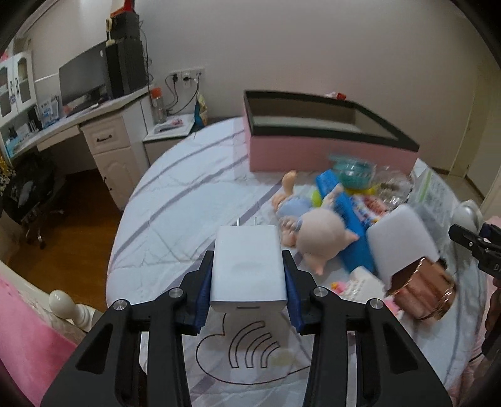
### What depth does the camera see the white charger block at (247, 266) at?
(A) 0.048 meters (B) 0.098 meters
(B)

### What depth does the camera see the pink box at?
(A) 0.852 meters (B) 0.323 meters (C) 0.198 meters (D) 0.524 meters
(C)

### how wide would u say the white charger block at (247, 266) is
(A) 0.026 meters (B) 0.038 meters (C) 0.056 meters
(B)

